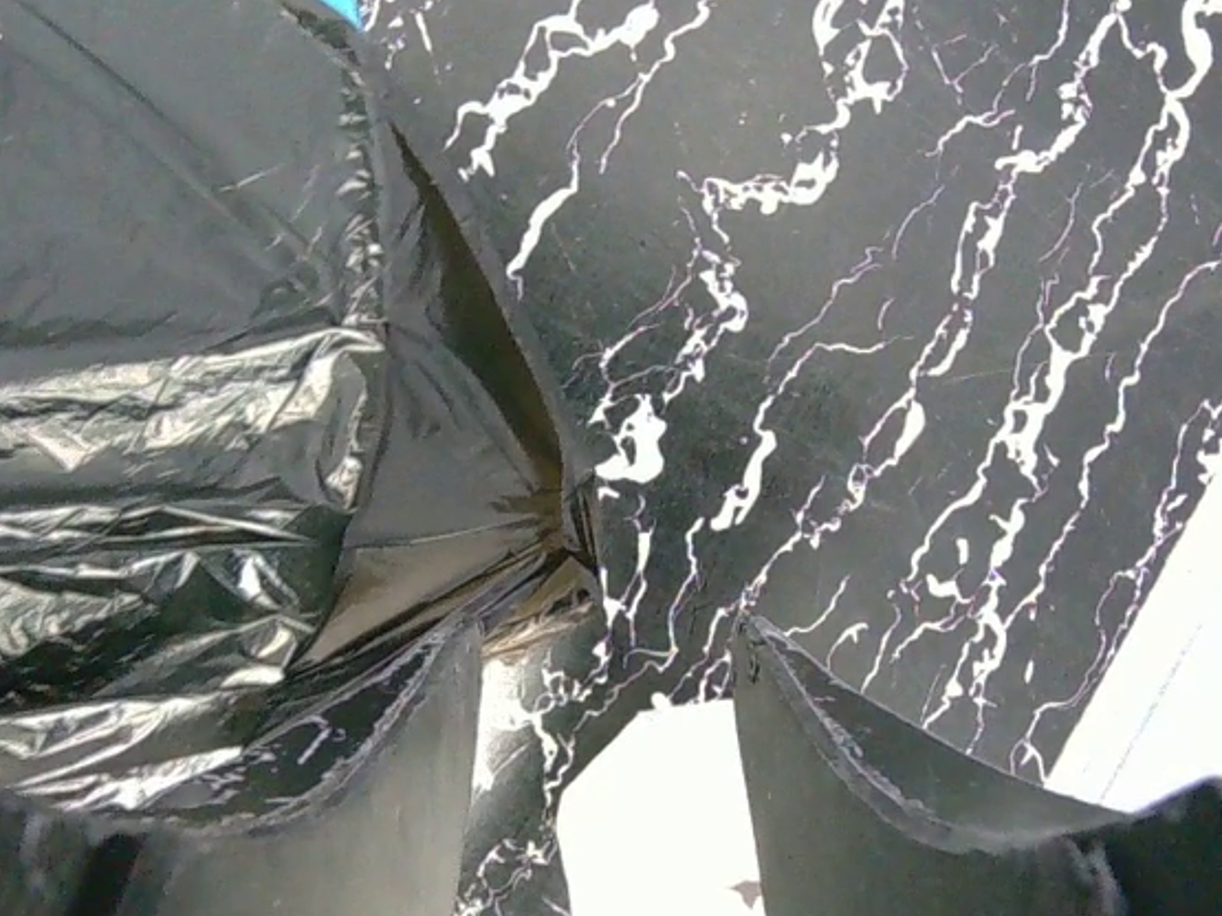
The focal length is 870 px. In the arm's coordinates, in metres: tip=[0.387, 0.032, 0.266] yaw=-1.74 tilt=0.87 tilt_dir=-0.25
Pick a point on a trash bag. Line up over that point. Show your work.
Trash bag: at (238, 434)
Going straight down, the gripper lands at: (570, 568)
Offset right in the picture ≈ -0.056 m
Offset up in the picture ≈ 0.034 m
Picture right, in the arm's axes = (cos(yaw), sin(yaw)) = (cos(-1.74), sin(-1.74)) = (-0.168, -0.986)
Picture up, in the arm's axes = (-sin(yaw), cos(yaw)) = (0.986, -0.168)
Move = offset right × picture right + offset up × picture up = -0.056 × (-0.168, -0.986) + 0.034 × (0.986, -0.168) = (0.043, 0.050) m
New position = tip + move = (0.387, 0.032) + (0.043, 0.050) = (0.430, 0.082) m
Length of the move = √(0.043² + 0.050²) = 0.066 m
Lined up already (within 0.02 m)? 0.066 ≥ 0.02, so no
